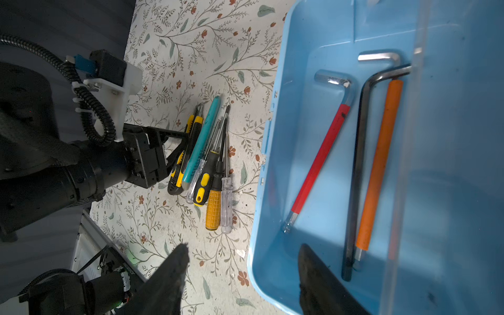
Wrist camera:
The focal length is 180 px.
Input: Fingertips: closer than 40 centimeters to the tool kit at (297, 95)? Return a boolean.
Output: True
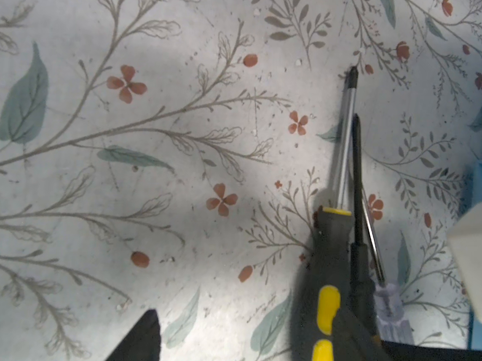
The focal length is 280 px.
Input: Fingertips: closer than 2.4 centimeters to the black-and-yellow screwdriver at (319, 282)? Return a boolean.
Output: False
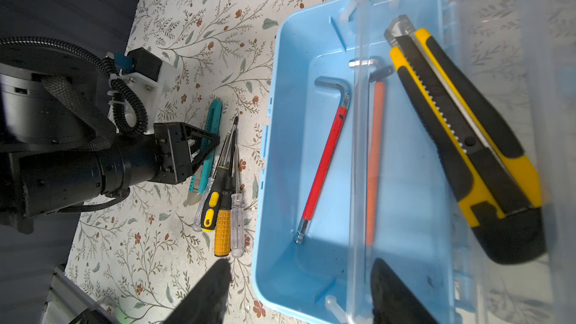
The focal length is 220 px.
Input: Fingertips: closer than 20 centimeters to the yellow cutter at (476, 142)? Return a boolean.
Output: True
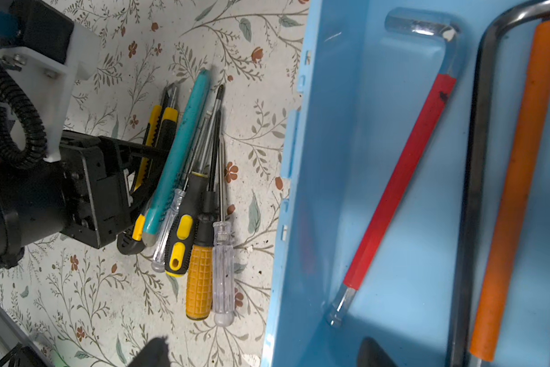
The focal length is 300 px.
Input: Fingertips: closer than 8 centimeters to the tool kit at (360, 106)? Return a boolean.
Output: False
